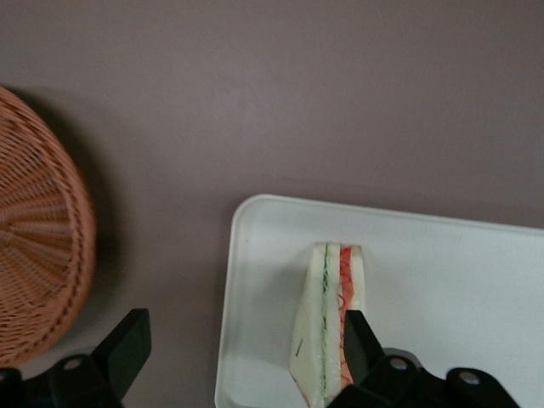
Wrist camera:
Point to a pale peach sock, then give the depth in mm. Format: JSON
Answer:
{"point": null, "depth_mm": null}
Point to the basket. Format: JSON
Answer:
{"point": [35, 264]}
